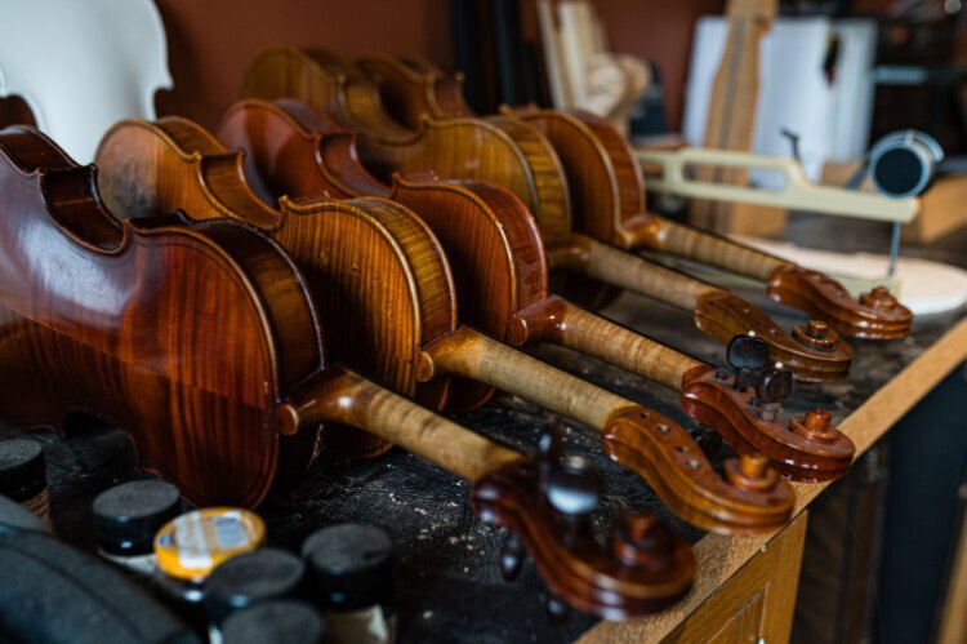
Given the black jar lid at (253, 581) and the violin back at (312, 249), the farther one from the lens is the violin back.
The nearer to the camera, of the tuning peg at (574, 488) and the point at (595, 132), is the tuning peg at (574, 488).
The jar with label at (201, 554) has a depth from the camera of 68.5 cm.
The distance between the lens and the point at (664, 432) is 77.3 cm.
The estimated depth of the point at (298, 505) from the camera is 83.1 cm.
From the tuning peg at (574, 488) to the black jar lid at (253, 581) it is 15.9 cm.
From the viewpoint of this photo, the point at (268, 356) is 76.7 cm away.
